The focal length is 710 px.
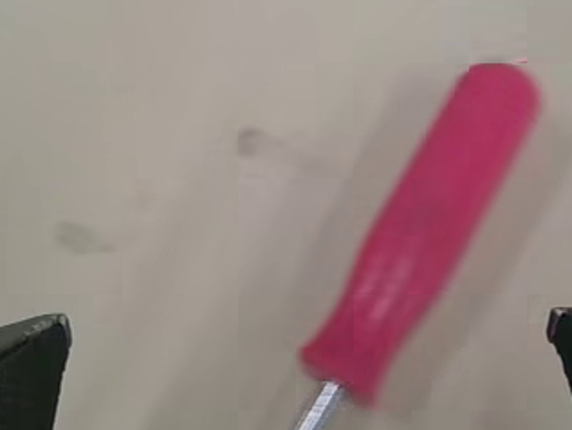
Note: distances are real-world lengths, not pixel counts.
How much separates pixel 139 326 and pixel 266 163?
2.23 inches

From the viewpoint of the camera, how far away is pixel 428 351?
165mm

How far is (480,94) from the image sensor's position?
178 mm

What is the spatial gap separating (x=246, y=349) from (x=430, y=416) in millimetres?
46

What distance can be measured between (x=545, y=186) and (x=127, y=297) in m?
0.110

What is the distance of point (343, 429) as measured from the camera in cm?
15.9

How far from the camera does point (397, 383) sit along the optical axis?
162 millimetres

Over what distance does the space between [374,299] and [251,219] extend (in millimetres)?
44

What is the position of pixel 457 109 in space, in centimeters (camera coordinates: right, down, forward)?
(4.1, -2.5, 17.9)

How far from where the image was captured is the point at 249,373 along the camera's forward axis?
17.0cm

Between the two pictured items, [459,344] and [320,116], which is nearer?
[459,344]

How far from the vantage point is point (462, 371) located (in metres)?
0.161

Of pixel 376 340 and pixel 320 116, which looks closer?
pixel 376 340

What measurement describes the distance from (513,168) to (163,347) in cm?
10.0

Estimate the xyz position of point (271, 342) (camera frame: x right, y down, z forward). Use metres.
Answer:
(-0.004, 0.031, 0.173)

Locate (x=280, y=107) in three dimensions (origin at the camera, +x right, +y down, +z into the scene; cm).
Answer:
(-0.2, -3.0, 20.8)

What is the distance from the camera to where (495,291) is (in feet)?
0.560

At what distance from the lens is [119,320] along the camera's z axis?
0.597ft

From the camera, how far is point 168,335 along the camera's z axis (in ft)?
0.583

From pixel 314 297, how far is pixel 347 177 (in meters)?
0.035
